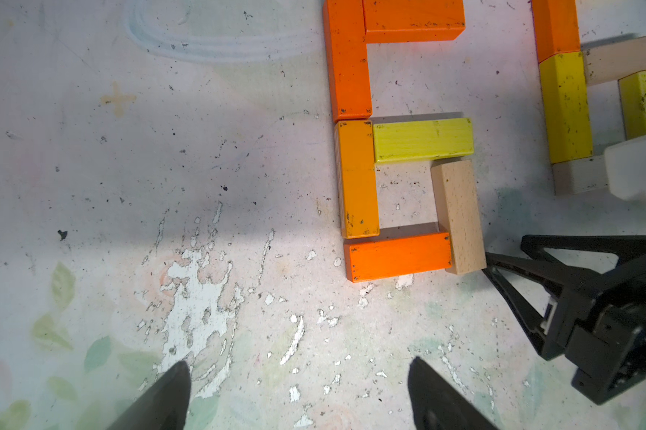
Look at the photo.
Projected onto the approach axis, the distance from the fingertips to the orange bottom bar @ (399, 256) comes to 10.9cm.
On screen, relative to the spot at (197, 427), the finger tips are higher.
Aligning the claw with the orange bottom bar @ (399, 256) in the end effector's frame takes 8.3cm right and 2.8cm down.
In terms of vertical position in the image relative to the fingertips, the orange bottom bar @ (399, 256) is further up.
